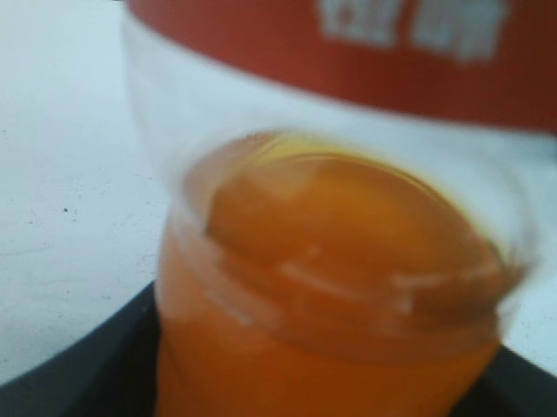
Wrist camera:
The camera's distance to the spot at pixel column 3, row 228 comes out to 15.5 cm.
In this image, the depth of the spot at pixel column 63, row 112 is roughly 22.3 cm.
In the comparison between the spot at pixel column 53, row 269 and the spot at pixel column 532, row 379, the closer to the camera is the spot at pixel column 532, row 379.
